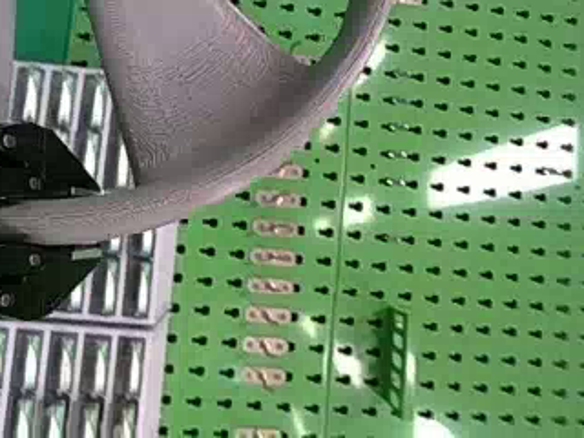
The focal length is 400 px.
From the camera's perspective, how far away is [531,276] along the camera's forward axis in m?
0.736

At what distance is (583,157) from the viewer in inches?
30.33

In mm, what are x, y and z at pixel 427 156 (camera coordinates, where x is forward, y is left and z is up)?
(722, -239, 112)

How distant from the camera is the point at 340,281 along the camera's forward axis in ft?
2.229

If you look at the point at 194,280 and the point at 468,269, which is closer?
the point at 194,280

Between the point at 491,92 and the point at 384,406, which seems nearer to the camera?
the point at 384,406

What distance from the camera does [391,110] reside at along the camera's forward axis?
71.8 centimetres

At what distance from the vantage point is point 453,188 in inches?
28.56

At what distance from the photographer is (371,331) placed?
683mm

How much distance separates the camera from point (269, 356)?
650mm

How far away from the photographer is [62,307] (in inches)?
18.52

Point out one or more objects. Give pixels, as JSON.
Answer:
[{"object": "wheel", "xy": [176, 110]}]

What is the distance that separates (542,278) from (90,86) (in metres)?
0.807

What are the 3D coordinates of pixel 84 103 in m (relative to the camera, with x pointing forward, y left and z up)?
(0.489, 0.269, 0.151)

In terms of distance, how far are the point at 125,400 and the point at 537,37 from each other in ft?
3.026

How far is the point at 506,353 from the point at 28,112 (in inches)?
32.97

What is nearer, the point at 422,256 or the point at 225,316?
the point at 225,316

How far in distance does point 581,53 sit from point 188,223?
79.4 cm
